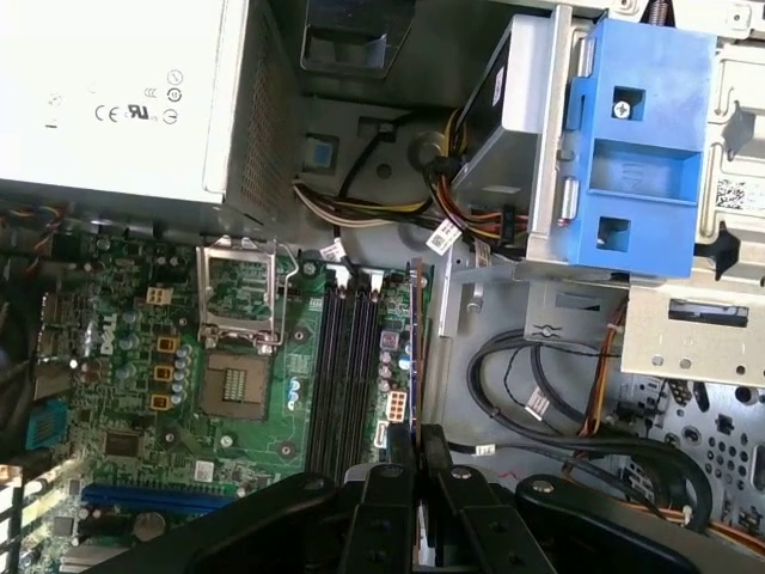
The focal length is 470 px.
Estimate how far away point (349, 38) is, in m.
0.164
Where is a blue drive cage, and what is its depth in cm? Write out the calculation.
Position in the image: (636, 118)
Edges: (621, 269), (646, 25)
Apparent size = √((646 - 621)² + (269 - 25)²) = 245 px
Actual size ≈ 8.1 cm
Distance = focal length × actual size / apparent size = 470 × 8.1 / 245 = 15.5 cm
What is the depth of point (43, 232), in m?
0.262
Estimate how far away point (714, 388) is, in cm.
25.1
